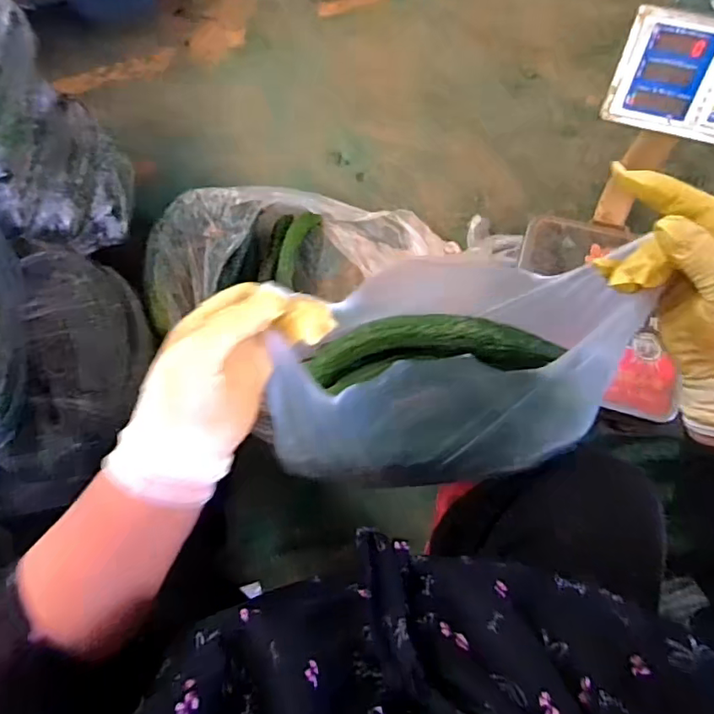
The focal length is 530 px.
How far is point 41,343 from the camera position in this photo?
2.289ft

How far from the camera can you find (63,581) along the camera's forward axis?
306 mm

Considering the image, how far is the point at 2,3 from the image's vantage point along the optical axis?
31.32 inches

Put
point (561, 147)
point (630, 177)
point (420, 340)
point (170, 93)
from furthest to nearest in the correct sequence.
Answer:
point (170, 93) > point (561, 147) > point (420, 340) > point (630, 177)

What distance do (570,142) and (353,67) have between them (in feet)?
1.73

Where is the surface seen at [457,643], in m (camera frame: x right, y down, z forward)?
(0.056, 0.158, 0.294)

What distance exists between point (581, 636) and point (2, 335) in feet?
2.04

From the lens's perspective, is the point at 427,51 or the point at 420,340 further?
the point at 427,51

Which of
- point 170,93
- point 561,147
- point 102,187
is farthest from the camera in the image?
point 170,93

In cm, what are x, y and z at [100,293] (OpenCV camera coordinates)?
(-37.5, -9.3, 77.7)

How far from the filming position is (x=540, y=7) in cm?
129.0

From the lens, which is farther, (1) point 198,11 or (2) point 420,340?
(1) point 198,11

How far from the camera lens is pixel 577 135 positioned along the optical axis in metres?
1.10

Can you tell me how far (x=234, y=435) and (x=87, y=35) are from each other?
4.505ft

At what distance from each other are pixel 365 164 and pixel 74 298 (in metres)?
0.69

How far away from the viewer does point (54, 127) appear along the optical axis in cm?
81.4

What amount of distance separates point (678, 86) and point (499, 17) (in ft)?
2.33

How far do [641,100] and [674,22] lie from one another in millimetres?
98

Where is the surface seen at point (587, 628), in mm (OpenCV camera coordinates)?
(131, 154, 301)

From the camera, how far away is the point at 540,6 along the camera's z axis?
1289 millimetres

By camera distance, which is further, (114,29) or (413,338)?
(114,29)

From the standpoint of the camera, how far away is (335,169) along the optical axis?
46.49 inches

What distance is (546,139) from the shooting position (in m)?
1.13
